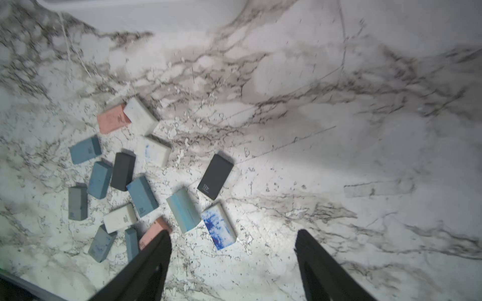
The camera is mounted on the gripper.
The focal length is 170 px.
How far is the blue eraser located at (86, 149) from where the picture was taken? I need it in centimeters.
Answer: Approximately 24.0 cm.
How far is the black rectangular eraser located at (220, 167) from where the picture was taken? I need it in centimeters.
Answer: Approximately 19.6 cm.
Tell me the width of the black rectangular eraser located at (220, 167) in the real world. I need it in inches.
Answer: 1.0 in wide.
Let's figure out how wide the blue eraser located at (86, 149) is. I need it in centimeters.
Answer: About 2.7 cm, judging by the image.
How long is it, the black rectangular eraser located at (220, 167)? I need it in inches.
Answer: It comes to about 1.8 in.
